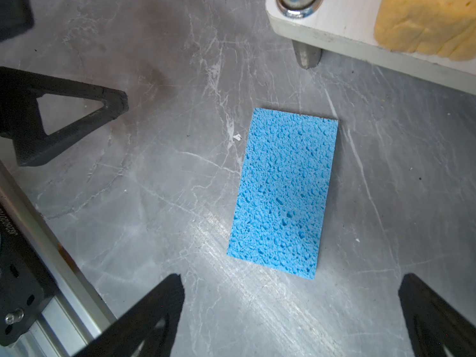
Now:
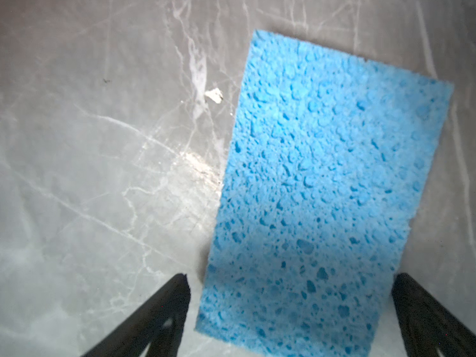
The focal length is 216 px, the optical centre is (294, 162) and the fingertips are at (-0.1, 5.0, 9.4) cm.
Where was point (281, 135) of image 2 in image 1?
[266, 149]
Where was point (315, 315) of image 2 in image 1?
[287, 239]
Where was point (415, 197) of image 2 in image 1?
[328, 171]
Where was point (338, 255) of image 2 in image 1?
[296, 204]
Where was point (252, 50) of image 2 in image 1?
[253, 115]
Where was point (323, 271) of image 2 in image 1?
[289, 213]
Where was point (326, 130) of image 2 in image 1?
[286, 145]
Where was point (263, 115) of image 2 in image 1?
[258, 141]
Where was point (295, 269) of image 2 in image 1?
[276, 213]
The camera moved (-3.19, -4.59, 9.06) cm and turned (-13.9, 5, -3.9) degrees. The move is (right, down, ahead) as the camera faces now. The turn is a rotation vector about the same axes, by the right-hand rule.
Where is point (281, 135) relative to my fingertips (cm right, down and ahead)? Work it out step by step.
Match in image 1: (266, 149)
Lens distortion: small
Corrected for the turn = (266, 149) rotated by (13.9, -5, 3.9) degrees = (248, 91)
Parallax in y = 91 - 135 = -44 px
Pixels from centre = 91 - 162 = -71 px
Depth = (focal length * move down - pixels from centre * move ahead) / parallax = (216 * (-4.59) - (-71) * 9.06) / (-44) = (-991.44 - (-643.26)) / (-44) = -348.18 / (-44) = 7.9 cm
Right of the camera = (x - centre x) * depth / focal length = (281 - 294) * 7.9 / 216 = -0.5 cm
Down from the camera = (y - centre y) * depth / focal length = (135 - 162) * 7.9 / 216 = -1.0 cm
From the fingertips = (right, down, depth) - fingertips = (-0.5, -1.0, 7.9) - (-0.1, 5.0, 9.4) = (-0.4, -6.0, -1.5) cm
Would the fingertips close on that exact spot? no
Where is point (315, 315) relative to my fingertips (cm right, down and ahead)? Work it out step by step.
Match in image 1: (287, 239)
Lens distortion: small
Corrected for the turn = (287, 239) rotated by (13.9, -5, 3.9) degrees = (266, 183)
Parallax in y = 183 - 315 = -132 px
Pixels from centre = 183 - 162 = 21 px
Depth = (focal length * move down - pixels from centre * move ahead) / parallax = (216 * (-4.59) - 21 * 9.06) / (-132) = (-991.44 - 190.26) / (-132) = -1181.7 / (-132) = 9.0 cm
Right of the camera: about 0.9 cm
Down from the camera: about 6.0 cm
From the fingertips = (right, down, depth) - fingertips = (0.9, 6.0, 9.0) - (-0.1, 5.0, 9.4) = (1.0, 1.0, -0.4) cm
Would the fingertips close on that exact spot? yes
